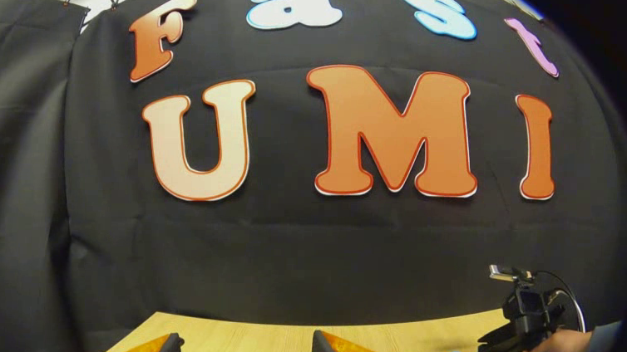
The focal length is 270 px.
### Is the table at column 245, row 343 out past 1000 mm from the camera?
no

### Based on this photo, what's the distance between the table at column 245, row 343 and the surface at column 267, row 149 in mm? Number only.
515

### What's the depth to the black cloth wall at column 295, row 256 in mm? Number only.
583

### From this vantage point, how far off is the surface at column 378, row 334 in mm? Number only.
528

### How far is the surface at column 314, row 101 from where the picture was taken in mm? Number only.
574

